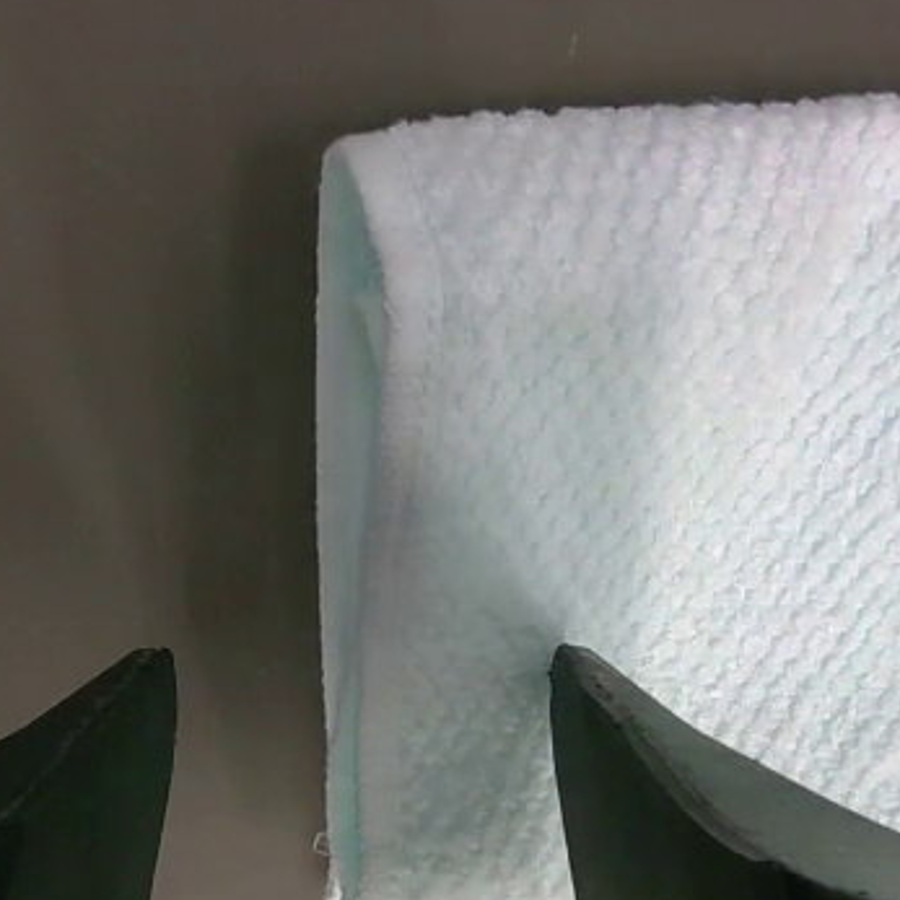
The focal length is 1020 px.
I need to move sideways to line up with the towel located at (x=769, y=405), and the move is 5.8 centimeters right.
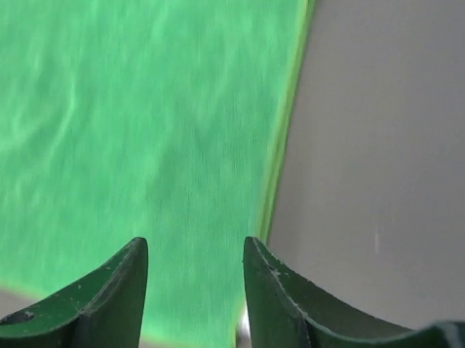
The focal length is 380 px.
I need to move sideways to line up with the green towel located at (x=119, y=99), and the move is 5.8 centimeters left.
